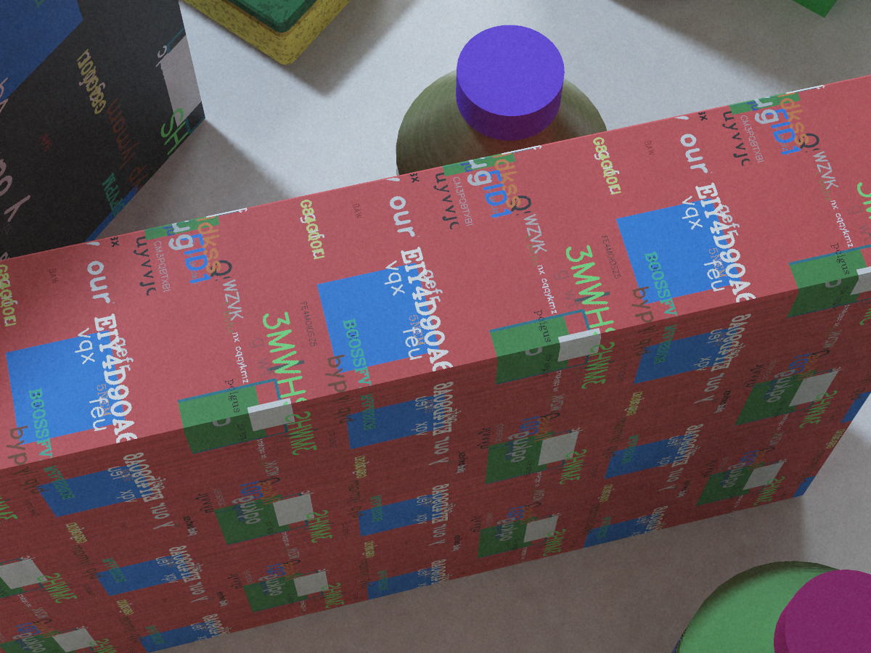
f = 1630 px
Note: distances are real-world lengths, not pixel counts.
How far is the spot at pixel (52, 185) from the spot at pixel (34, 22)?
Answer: 7.7 cm
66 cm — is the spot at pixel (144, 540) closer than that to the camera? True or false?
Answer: true
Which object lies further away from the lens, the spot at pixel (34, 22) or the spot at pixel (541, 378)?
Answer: the spot at pixel (34, 22)
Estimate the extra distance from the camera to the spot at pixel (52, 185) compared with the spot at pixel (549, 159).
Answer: 14.5 cm
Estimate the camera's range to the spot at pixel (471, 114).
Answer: 45.5 cm
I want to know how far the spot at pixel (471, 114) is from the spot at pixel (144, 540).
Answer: 14.7 cm
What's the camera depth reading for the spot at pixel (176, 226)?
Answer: 39.2 cm
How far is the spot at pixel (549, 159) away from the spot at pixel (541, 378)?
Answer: 5.4 cm
